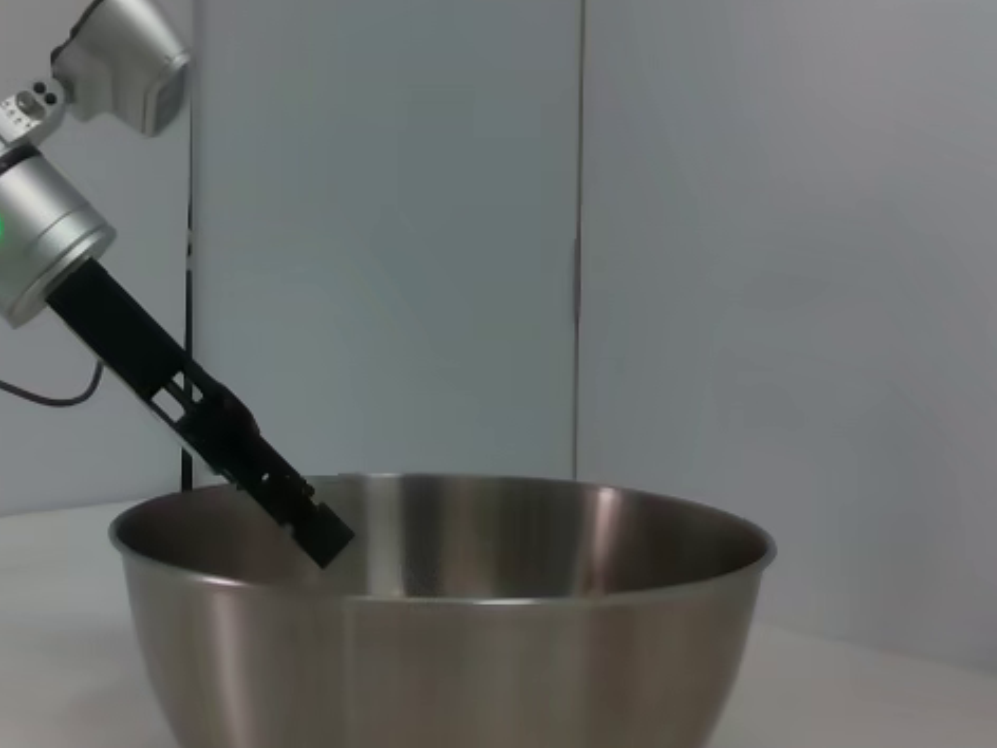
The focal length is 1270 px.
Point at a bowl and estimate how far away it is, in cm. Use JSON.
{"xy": [518, 645], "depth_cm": 32.7}
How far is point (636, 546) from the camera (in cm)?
47.6
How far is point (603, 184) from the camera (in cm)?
74.5
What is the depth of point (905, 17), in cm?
61.3
